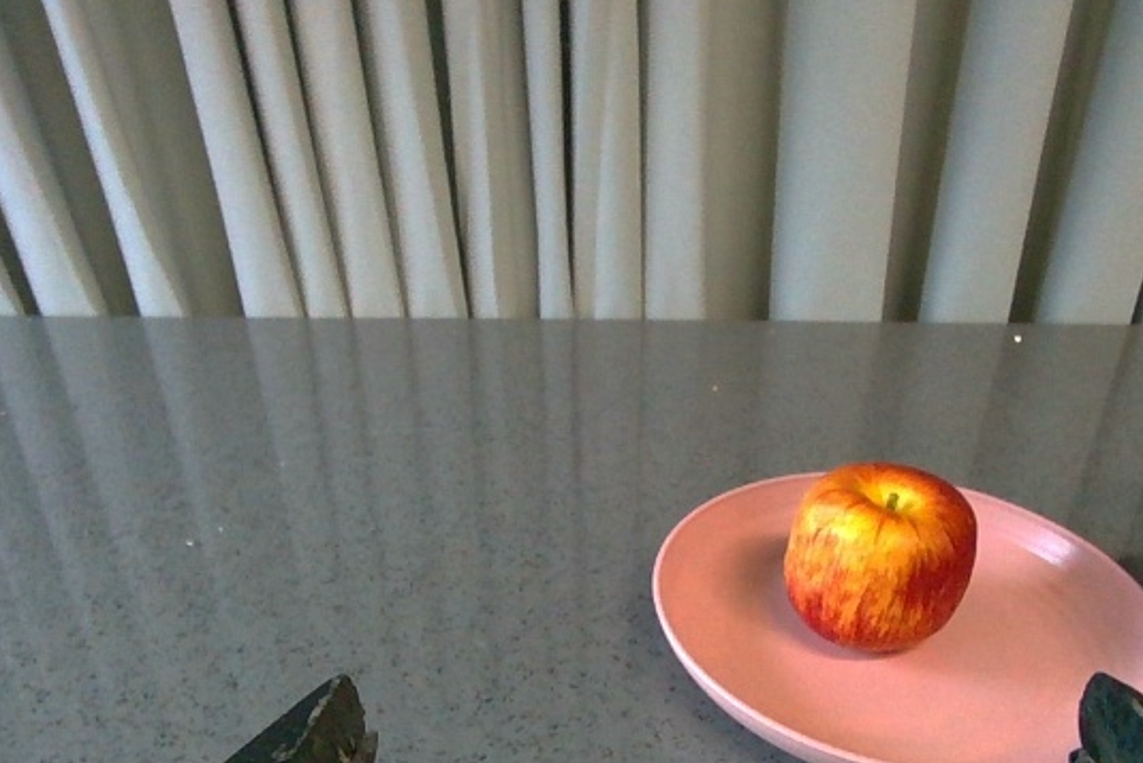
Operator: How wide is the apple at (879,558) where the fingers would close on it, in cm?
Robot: 6.7 centimeters.
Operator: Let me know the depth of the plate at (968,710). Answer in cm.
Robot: 31.0 centimeters.
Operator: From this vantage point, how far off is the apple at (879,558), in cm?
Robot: 30.0 centimeters.
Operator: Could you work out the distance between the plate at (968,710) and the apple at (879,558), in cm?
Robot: 6.7 centimeters.
